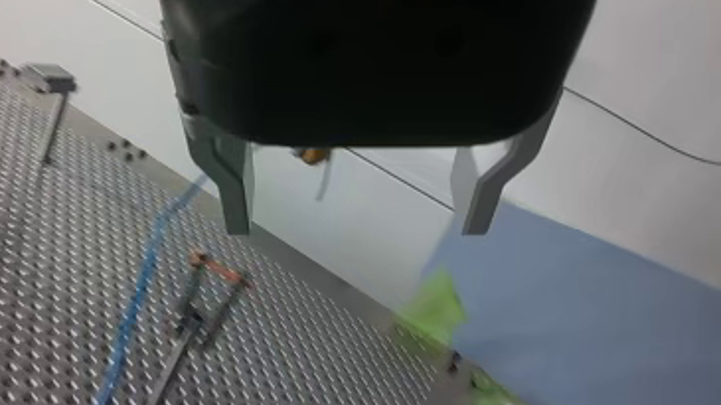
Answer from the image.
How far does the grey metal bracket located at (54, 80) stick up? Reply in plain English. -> I'd say 116 mm.
